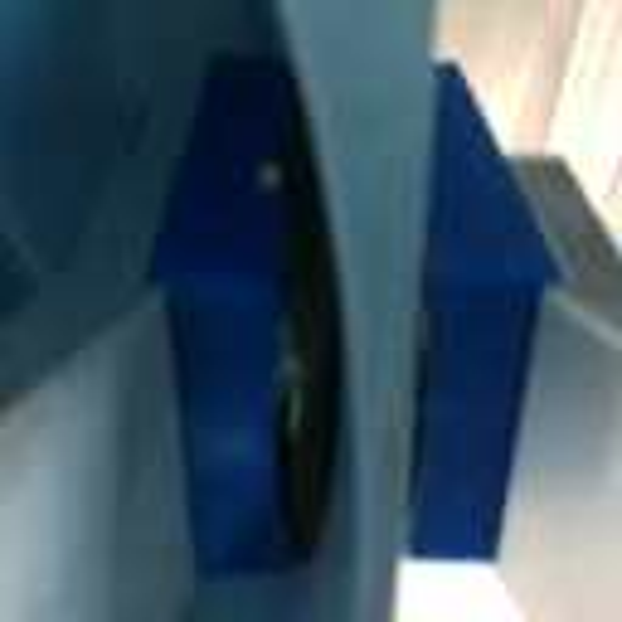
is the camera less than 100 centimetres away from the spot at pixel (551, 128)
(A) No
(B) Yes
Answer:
(B)
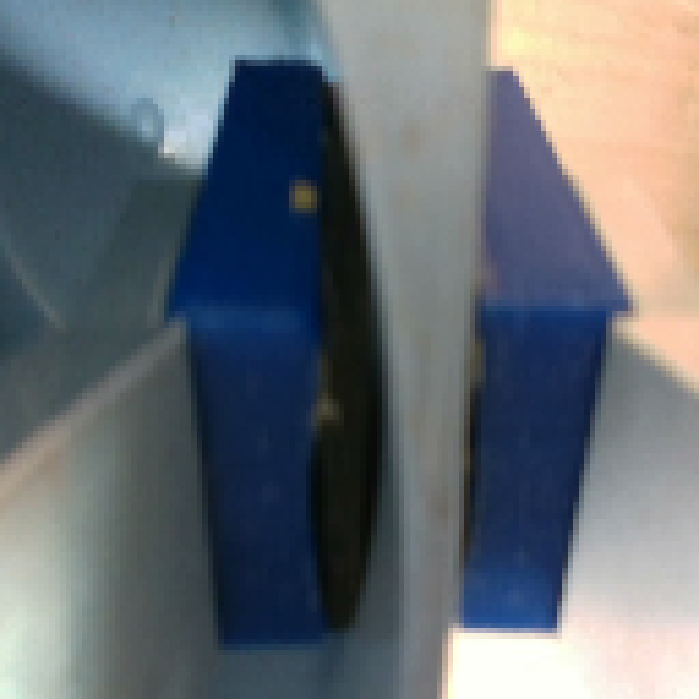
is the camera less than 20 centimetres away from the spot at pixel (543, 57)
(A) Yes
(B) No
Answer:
(B)
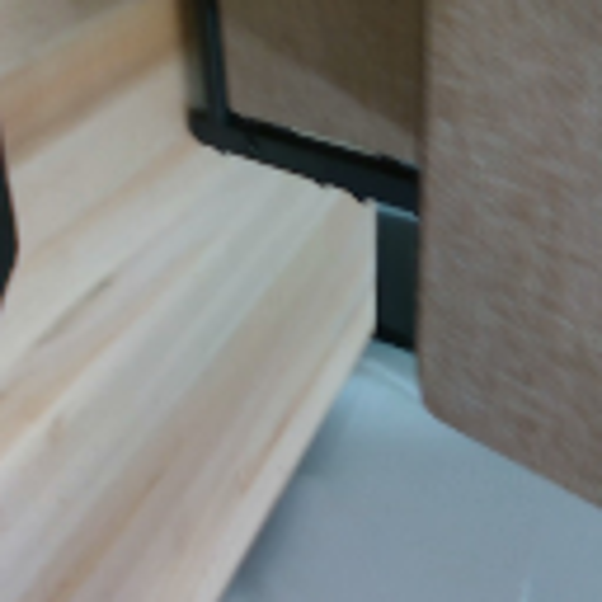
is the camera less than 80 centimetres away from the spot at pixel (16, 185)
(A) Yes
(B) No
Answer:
(A)
